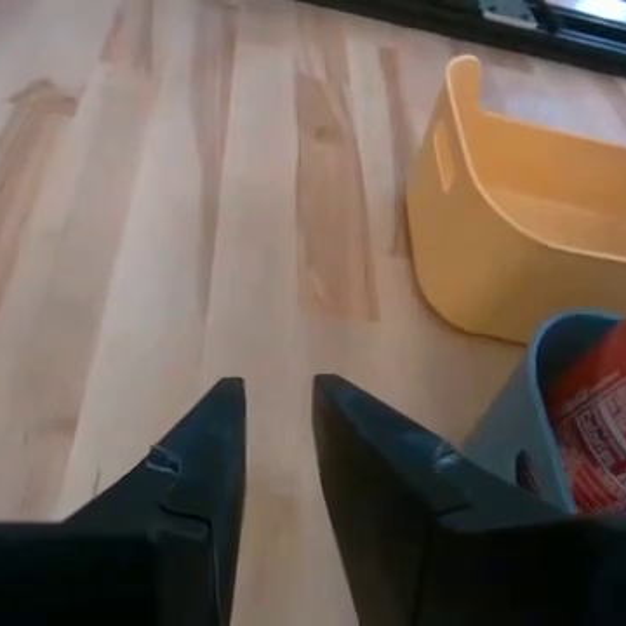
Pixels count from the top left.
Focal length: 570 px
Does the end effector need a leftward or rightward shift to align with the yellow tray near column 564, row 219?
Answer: Right.
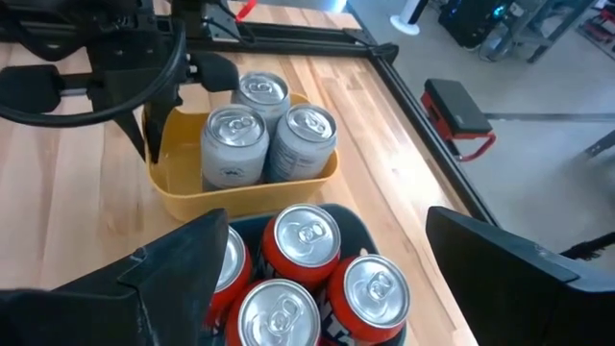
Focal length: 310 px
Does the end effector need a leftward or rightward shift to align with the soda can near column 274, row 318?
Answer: Left.
